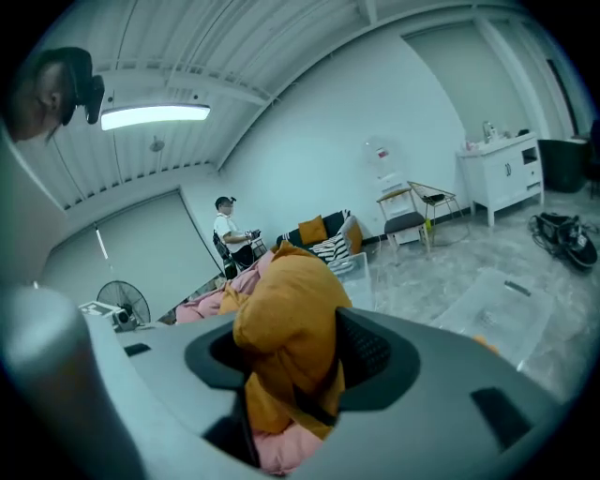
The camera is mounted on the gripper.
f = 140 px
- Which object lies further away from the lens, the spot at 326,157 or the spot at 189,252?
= spot at 189,252
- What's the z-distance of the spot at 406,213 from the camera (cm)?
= 136
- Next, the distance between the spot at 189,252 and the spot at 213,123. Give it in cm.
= 234
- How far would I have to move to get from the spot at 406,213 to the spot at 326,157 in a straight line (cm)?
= 127
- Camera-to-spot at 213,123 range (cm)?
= 170
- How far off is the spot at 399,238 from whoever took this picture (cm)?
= 154
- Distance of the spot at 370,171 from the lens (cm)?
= 161
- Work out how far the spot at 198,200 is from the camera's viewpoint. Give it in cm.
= 246
